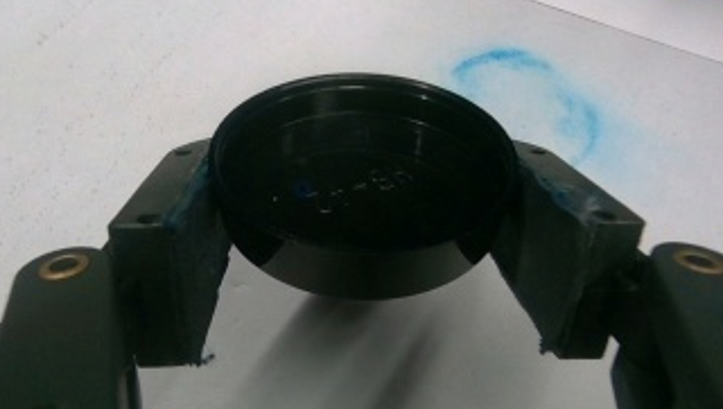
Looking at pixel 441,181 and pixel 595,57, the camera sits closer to pixel 441,181.
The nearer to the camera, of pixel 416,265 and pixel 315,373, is pixel 416,265.
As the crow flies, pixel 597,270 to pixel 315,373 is 3 in.
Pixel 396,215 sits 4 in from the camera.
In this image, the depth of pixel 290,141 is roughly 4 in.
